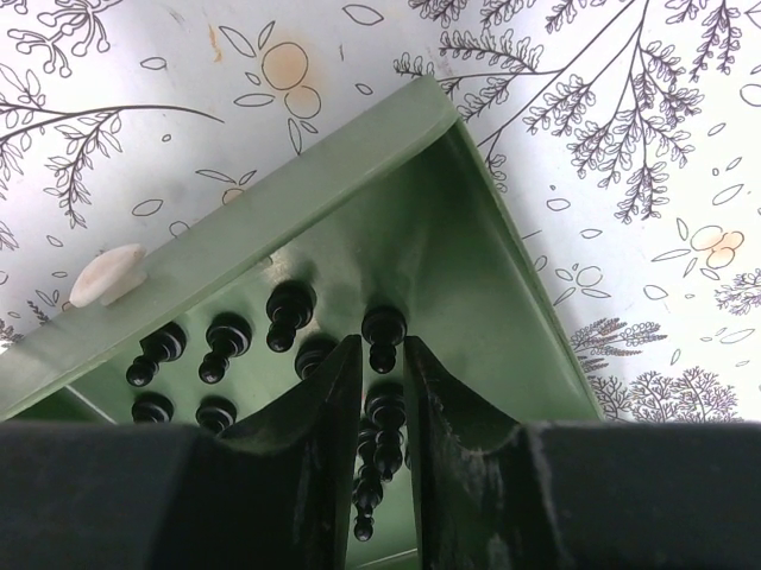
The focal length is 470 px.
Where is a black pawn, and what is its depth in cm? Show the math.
Position in the image: (162, 344)
Opposite edges: (126, 378), (181, 330)
Size in the image = √((181 − 126)² + (378 − 330)²) = 73 px
True size ≈ 2.4 cm
Depth = focal length × true size / size in the image = 470 × 2.4 / 73 = 15.5 cm
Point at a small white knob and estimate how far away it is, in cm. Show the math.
Position in the image: (112, 273)
Opposite edges: (70, 301), (145, 253)
Size in the image = √((145 − 70)² + (301 − 253)²) = 89 px
True size ≈ 2.0 cm
Depth = focal length × true size / size in the image = 470 × 2.0 / 89 = 10.6 cm
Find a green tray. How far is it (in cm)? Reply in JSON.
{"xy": [387, 214], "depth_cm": 14.2}
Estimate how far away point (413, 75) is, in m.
0.123
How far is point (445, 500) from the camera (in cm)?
7.7
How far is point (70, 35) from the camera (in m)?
0.120
